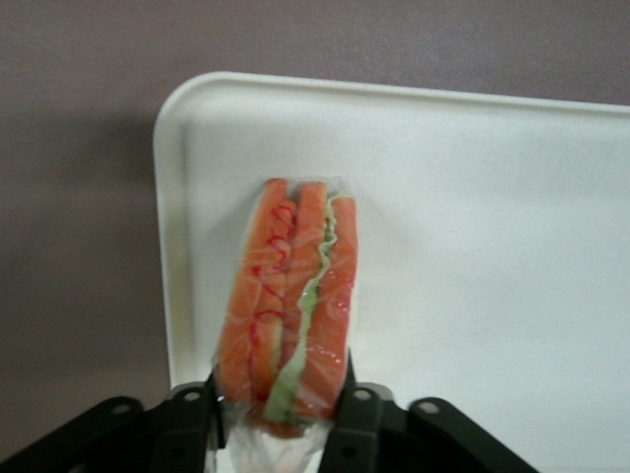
[request] checking depth order, the tray @ x=473, y=246 or the sandwich @ x=289, y=305 nearer the camera?
[reply] the sandwich
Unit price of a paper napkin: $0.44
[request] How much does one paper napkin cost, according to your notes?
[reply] $0.44
[request] Estimate how far pixel x=460, y=59 lies from the sandwich @ x=289, y=305 in the physical scene. (Unit: cm)
[reply] ~14.6 cm
[request] How far away from the viewer does pixel x=523, y=243 sit (cm)?
[reply] ~21.8 cm
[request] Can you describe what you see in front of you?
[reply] A black gripper is at a clear plastic-wrapped item that looks like a hot dog or sandwich, with red and green squiggles, over a white tray on a greyish-brown surface.
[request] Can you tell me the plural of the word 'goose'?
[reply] Geese
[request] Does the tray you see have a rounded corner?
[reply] Yes, it does.
